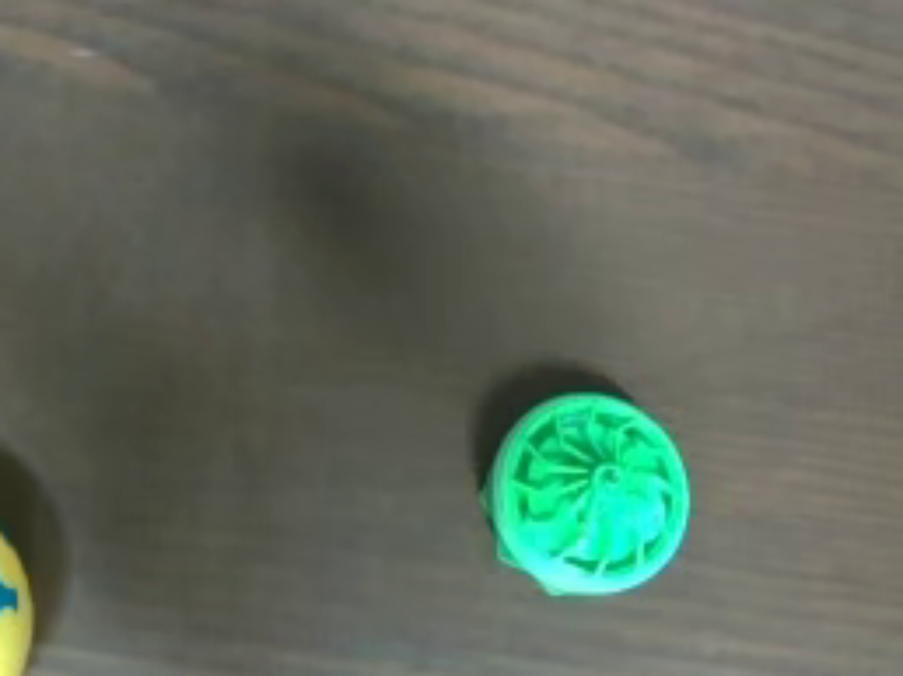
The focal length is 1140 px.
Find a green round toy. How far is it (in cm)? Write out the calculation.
Location: (589, 474)
Edge pixels: (488, 493), (687, 493)
Apparent size = 687 - 488 = 199 px
Actual size: about 5.2 cm
Distance = focal length * actual size / apparent size = 1140 * 5.2 / 199 = 29.8 cm
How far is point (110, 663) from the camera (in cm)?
29.0
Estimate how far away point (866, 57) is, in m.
0.377
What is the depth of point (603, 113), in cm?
35.7
